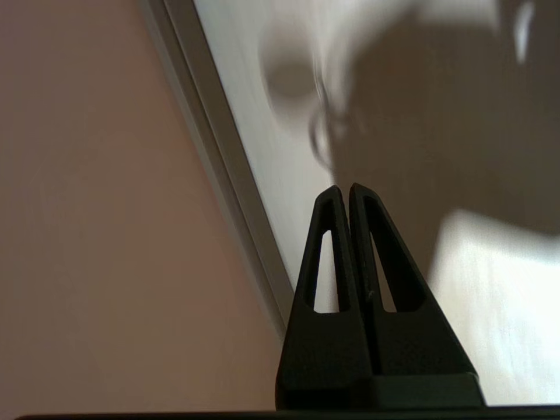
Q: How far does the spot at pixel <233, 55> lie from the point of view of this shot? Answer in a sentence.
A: The spot at pixel <233, 55> is at a depth of 33.1 cm.
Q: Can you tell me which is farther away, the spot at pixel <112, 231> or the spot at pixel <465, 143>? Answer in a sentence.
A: Of the spot at pixel <112, 231> and the spot at pixel <465, 143>, the one with the larger depth is the spot at pixel <112, 231>.
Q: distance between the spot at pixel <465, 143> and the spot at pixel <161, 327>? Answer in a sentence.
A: The segment joining the spot at pixel <465, 143> and the spot at pixel <161, 327> has a length of 28.0 cm.
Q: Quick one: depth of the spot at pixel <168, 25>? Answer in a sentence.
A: The scene depth at the spot at pixel <168, 25> is 32.6 cm.
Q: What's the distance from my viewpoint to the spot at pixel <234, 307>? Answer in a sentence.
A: Measured from the camera, the spot at pixel <234, 307> is 39.0 cm away.
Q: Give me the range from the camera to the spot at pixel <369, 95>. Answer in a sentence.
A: In camera coordinates, the spot at pixel <369, 95> has a depth of 25.9 cm.
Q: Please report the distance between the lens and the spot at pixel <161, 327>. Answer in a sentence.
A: From the lens, the spot at pixel <161, 327> is about 33.6 cm away.
